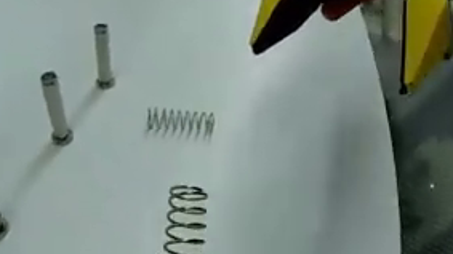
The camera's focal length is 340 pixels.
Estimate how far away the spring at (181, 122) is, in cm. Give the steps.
Physical size ≈ 5.3 cm
Edge pixels: (148, 119), (213, 125)
Size in the image = √((213 − 148)² + (125 − 119)²) = 65 px
Distance = focal length × physical size ÷ size in the image = 340 × 5.3 ÷ 65 = 27.7 cm
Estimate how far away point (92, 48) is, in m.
0.34
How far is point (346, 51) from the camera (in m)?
0.39
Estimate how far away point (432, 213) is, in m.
0.21
